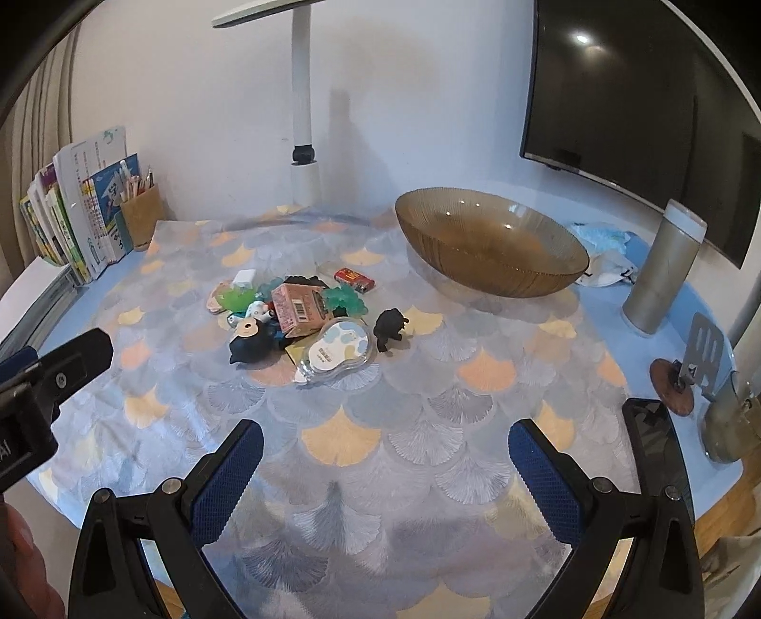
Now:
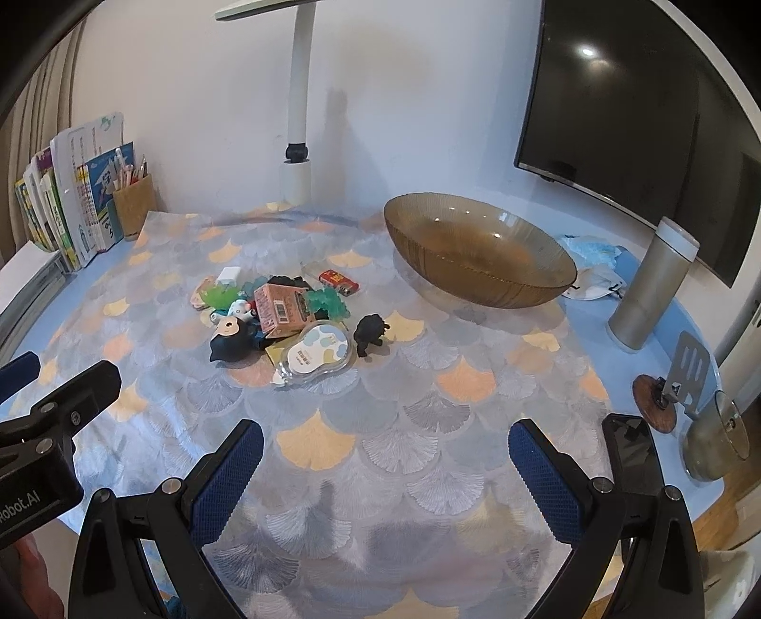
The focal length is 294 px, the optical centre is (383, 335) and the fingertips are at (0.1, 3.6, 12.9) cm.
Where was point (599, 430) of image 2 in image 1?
[619, 415]
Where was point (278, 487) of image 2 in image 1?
[306, 484]
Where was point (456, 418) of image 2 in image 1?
[479, 408]
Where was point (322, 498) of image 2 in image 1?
[350, 493]
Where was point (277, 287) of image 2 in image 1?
[294, 287]
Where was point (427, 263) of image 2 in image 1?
[442, 256]
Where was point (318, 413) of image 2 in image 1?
[342, 409]
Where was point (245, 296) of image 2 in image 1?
[262, 298]
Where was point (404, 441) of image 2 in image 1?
[429, 433]
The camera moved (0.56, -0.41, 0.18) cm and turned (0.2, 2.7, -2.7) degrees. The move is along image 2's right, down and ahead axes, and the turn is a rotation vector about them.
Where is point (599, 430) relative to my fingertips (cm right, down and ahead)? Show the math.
Match in image 1: (619, 415)
Lens distortion: too large to triangulate
Estimated depth ≈ 22.3 cm
Right of the camera ≈ 21.4 cm
Down from the camera ≈ 9.4 cm
From the fingertips = (right, down, depth) - fingertips = (21.4, 9.4, 22.3) - (0.1, 3.6, 12.9) = (21.3, 5.8, 9.4) cm
Would the fingertips close on that exact spot? no
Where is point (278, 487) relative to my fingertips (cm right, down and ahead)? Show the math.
Match in image 1: (306, 484)
Lens distortion: too large to triangulate
Estimated depth ≈ 17.2 cm
Right of the camera ≈ -7.2 cm
Down from the camera ≈ 10.4 cm
From the fingertips = (right, down, depth) - fingertips = (-7.2, 10.4, 17.2) - (0.1, 3.6, 12.9) = (-7.3, 6.8, 4.3) cm
Would the fingertips close on that exact spot? no
